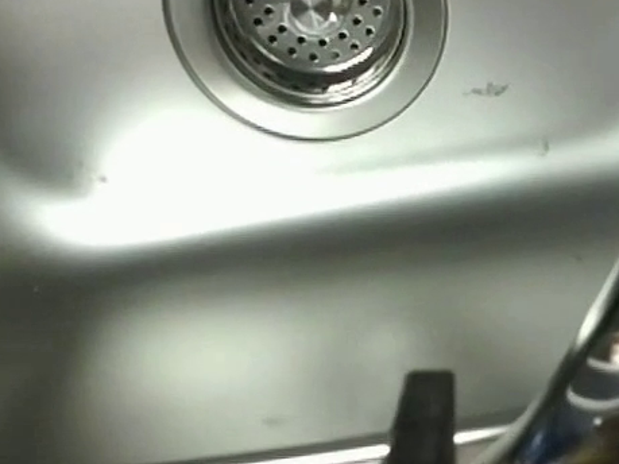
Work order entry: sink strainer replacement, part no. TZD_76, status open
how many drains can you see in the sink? There is one drain.
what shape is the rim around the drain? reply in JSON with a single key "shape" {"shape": "round"}
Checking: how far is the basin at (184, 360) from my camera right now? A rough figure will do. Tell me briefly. The depth at the basin at (184, 360) is 46 cm.
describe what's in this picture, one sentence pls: A close view down into a shiny stainless steel sink with a perforated strainer in its drain at the top, a blurry dark bar at the bottom edge and part of a shiny curved object at the lower right.
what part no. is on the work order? Part no. TZD_76
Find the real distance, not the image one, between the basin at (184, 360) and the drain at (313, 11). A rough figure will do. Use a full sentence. Measured in 3D, the distance from the basin at (184, 360) to the drain at (313, 11) is 17 cm.
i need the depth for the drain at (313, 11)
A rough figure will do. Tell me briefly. The depth at the drain at (313, 11) is 46 cm.
